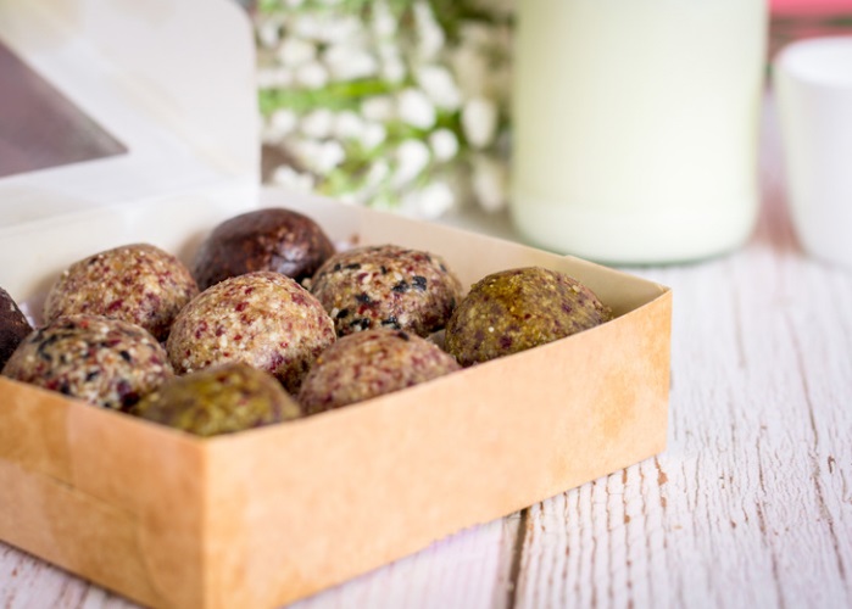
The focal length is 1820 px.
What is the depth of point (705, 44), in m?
0.539
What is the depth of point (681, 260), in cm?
56.6
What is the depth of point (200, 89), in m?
0.527
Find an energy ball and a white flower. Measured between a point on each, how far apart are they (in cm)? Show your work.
Energy ball: at (218, 401), depth ~ 35.8 cm
White flower: at (489, 183), depth ~ 61.5 cm
Difference across the image ~ 8.6 cm
Depth difference = 61.5 - 35.8 = 25.7 cm
Total distance = sqrt(difference across the image**2 + depth difference**2) = sqrt(8.6**2 + 25.7**2) = 27.1 cm
